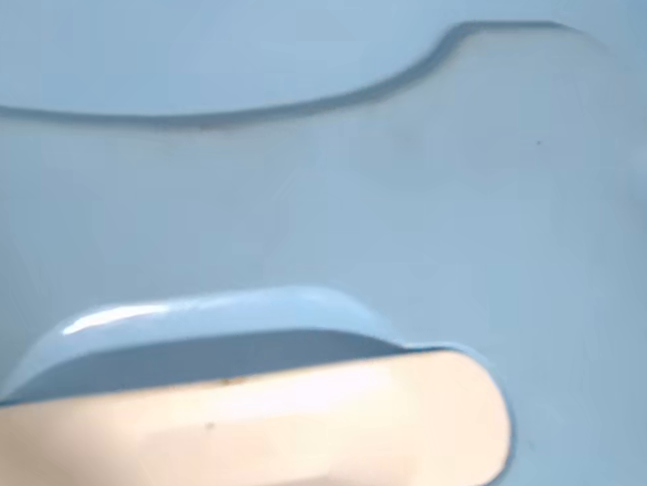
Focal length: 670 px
Looking at the surface at (551, 62) and the surface at (425, 160), the one further back is the surface at (551, 62).
The white handle seen at (192, 461) appears at a camera distance of 11.6 cm.
Of the pale blue lid seen at (81, 157) and the surface at (308, 178), the camera is closer to the pale blue lid seen at (81, 157).
The depth of the surface at (175, 431) is 11.5 cm.
By my estimate, the surface at (485, 179) is 17.3 cm from the camera.
In camera coordinates, the surface at (312, 332) has a depth of 13.5 cm.
